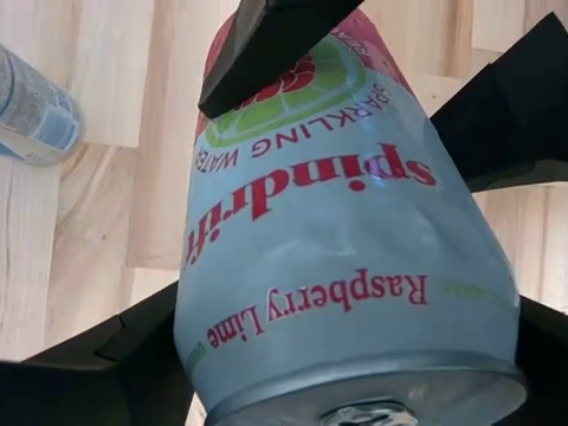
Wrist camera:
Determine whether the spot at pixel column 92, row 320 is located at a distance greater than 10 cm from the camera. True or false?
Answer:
True.
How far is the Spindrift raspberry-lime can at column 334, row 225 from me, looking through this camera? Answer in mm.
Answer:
64 mm.
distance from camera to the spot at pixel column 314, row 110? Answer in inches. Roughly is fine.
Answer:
3 in.
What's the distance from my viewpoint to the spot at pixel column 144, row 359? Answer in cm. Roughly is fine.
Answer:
7 cm.
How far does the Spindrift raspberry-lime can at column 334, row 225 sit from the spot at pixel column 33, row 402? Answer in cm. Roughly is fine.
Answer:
5 cm.
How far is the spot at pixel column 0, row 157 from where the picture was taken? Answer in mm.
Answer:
242 mm.
